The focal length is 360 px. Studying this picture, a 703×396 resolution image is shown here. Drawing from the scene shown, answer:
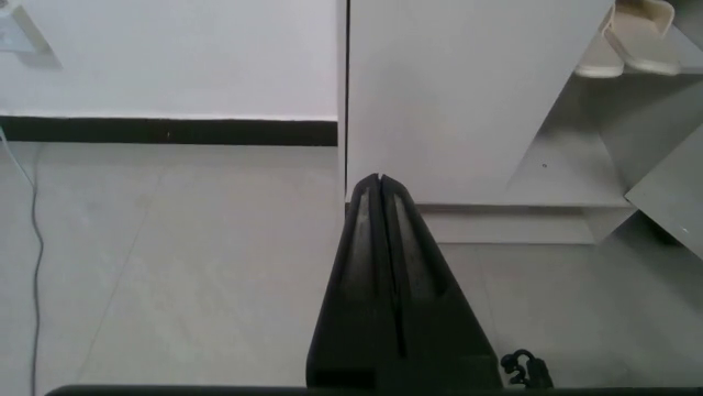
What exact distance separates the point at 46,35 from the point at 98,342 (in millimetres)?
456

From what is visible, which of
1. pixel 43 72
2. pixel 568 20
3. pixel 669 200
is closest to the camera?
pixel 568 20

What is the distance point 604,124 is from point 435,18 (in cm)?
40.9

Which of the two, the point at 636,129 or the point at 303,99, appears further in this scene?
the point at 303,99

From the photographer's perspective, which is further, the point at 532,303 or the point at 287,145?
the point at 287,145

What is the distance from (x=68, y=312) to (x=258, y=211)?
30.4cm

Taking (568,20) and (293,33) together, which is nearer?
(568,20)

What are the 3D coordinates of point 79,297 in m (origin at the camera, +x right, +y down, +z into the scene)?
(-0.396, 0.138, 0.523)

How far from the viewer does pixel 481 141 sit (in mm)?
395

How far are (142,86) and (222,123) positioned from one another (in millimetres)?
138

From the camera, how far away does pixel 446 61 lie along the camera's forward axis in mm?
318

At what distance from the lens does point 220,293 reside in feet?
1.747

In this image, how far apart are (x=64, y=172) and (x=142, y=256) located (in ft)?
0.835

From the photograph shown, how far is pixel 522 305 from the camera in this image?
534 millimetres

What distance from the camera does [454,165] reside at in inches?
16.76

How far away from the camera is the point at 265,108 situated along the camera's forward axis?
0.633 metres

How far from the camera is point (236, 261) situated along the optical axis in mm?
561

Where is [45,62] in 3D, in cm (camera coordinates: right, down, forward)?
(-47.9, -22.4, 56.2)

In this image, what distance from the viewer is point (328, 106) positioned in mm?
631

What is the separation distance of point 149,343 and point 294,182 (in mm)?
330

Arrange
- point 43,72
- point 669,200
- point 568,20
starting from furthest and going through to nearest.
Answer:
point 43,72, point 669,200, point 568,20

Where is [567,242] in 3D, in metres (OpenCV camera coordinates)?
(0.361, 0.064, 0.587)

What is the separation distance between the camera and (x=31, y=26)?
514 mm
